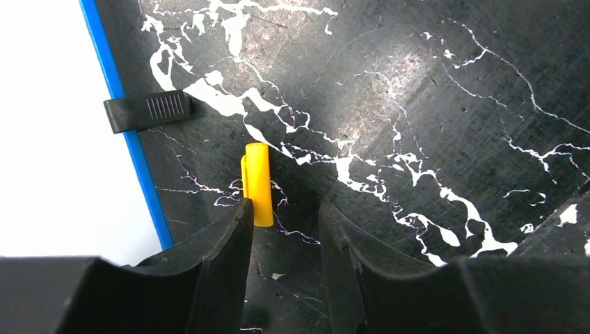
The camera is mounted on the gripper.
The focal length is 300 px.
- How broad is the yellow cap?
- 15mm
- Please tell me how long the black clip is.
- 34mm
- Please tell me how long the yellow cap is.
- 42mm
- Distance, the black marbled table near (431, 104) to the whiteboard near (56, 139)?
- 160mm
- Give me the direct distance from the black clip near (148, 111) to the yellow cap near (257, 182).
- 58mm
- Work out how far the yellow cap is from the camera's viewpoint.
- 148mm
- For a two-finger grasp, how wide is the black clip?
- 13mm
